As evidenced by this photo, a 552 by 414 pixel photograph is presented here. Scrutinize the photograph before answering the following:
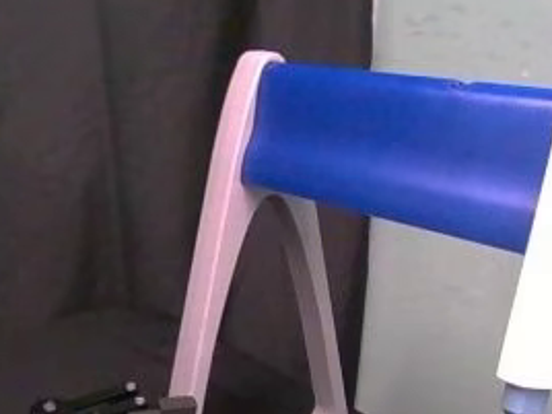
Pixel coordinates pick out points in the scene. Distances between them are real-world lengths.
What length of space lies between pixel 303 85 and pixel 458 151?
0.107 metres

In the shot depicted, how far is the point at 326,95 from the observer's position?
43.1cm

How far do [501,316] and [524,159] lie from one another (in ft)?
1.854

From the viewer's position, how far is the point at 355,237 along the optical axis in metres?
0.996

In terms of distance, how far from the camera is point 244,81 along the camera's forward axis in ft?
1.552

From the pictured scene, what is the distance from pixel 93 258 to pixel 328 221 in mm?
282

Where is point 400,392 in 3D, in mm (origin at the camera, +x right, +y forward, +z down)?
(159, 1012, 237)

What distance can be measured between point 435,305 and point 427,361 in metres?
0.076

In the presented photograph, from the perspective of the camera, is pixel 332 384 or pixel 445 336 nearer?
pixel 332 384

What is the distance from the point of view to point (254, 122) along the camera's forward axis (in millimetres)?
471

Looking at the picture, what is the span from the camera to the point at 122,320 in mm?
813

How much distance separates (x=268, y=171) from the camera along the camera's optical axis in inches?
18.16

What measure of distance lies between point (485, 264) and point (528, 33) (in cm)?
24.2

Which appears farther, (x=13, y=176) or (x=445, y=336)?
(x=445, y=336)

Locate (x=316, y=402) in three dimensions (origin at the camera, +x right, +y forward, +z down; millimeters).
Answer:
(30, 598, 147)

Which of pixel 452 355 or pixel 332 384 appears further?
pixel 452 355

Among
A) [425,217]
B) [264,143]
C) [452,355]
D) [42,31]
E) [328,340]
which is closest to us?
[425,217]

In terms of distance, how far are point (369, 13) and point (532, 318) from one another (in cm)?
64.6

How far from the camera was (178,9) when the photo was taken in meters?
0.808

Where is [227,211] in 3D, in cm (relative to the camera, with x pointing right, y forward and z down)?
(-2.8, 47.3, 0.3)

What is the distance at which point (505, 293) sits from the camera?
0.863 m

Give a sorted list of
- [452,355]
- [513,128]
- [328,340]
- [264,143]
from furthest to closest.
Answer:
1. [452,355]
2. [328,340]
3. [264,143]
4. [513,128]

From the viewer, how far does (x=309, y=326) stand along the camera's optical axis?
56.0cm
